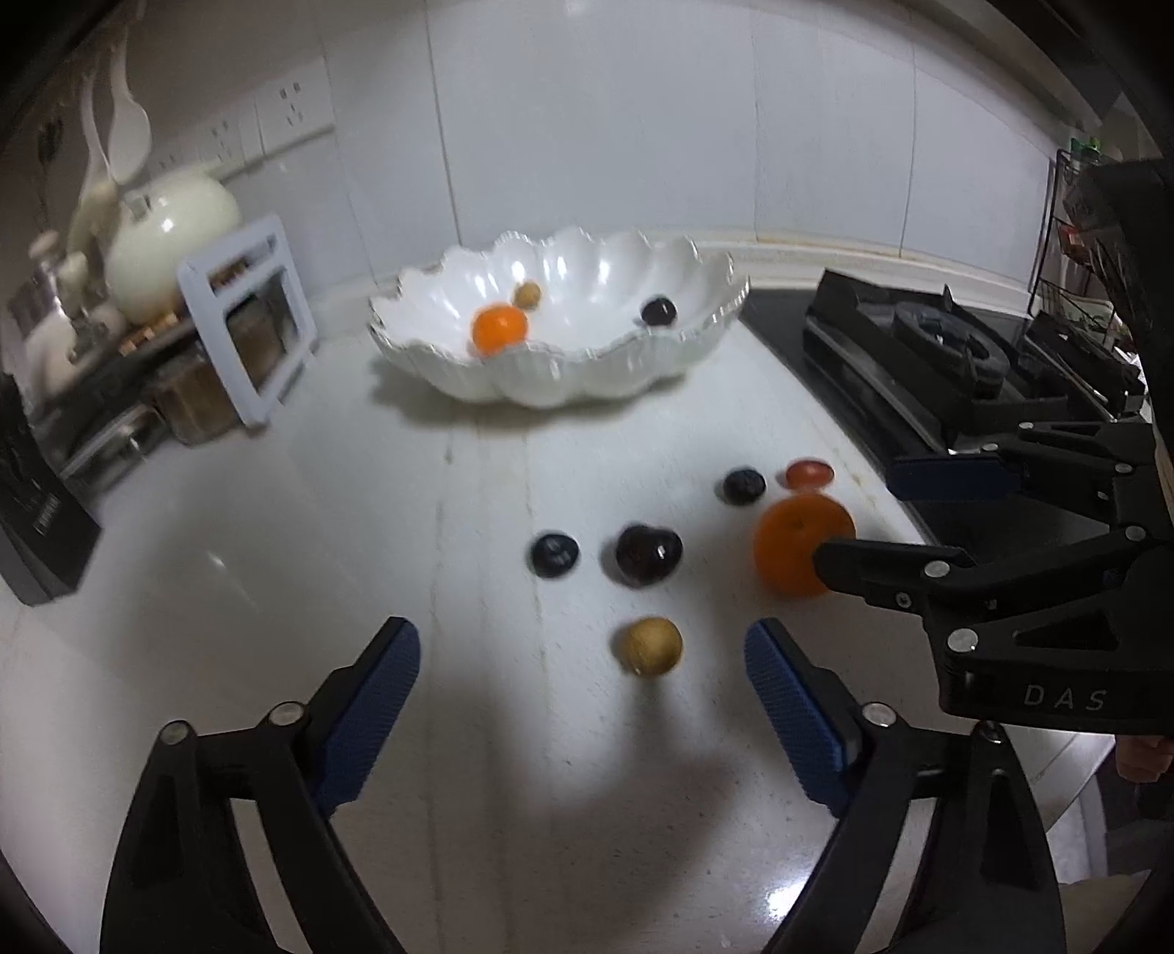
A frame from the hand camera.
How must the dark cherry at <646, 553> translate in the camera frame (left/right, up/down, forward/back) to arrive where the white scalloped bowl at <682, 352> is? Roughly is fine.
0.03 meters to the right, 0.11 meters up, 0.06 meters forward.

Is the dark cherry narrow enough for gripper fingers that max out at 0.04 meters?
Yes.

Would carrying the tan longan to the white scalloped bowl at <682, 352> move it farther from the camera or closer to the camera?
Farther.

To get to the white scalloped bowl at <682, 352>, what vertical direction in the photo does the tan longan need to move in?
Up.

